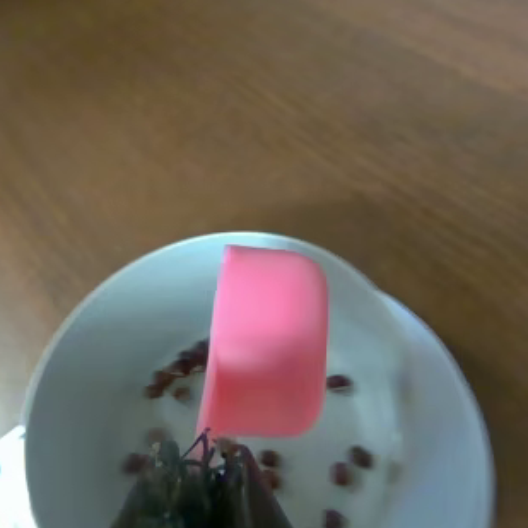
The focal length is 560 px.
**Question:** Along its longest axis, how long is the pink scoop at <269, 330>?
a. 2.6 centimetres b. 5.3 centimetres c. 7.6 centimetres d. 3.7 centimetres
**Answer:** d. 3.7 centimetres

**Question:** Edge to edge, how wide is the pink scoop at <269, 330>?
a. 1.2 centimetres b. 4.4 centimetres c. 2.2 centimetres d. 0.6 centimetres
**Answer:** c. 2.2 centimetres

**Question:** Let me know the depth of the bowl at <139, 320>.
a. 20.9 centimetres b. 12.7 centimetres
**Answer:** a. 20.9 centimetres

